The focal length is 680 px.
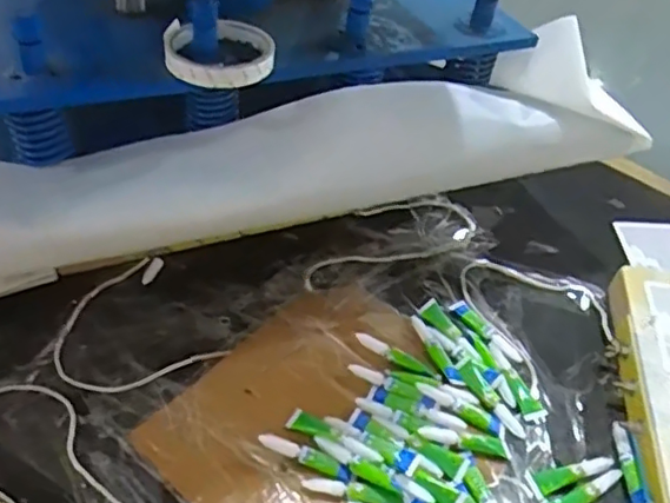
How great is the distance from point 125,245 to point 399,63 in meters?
0.29

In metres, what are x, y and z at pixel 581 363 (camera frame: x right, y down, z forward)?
(0.229, 0.105, 0.669)

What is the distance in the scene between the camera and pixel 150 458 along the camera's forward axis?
0.54 meters

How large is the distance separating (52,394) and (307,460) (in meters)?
0.23

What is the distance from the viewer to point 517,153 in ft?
2.12

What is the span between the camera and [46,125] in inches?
20.10

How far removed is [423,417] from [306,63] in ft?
1.02

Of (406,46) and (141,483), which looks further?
(406,46)

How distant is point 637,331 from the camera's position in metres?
0.66

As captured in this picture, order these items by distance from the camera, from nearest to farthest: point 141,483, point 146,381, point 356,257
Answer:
point 141,483
point 146,381
point 356,257

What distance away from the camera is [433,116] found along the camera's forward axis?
0.59 meters

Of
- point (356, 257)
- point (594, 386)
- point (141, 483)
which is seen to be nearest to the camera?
point (141, 483)

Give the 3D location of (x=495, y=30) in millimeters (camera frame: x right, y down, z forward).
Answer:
(146, -204, 641)

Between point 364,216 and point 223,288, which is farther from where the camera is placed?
point 364,216

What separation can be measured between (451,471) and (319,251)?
27.0cm

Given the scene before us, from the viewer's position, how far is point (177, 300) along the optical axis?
65.4 cm

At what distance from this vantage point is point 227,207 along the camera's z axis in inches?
21.36

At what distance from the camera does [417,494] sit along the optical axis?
0.53 meters

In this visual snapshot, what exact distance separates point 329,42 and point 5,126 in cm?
27.5

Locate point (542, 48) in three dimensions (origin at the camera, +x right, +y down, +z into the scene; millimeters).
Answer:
(191, -188, 649)

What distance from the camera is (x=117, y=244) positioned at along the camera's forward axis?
20.63 inches

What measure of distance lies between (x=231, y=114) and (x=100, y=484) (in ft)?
1.04

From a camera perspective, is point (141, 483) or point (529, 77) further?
point (529, 77)
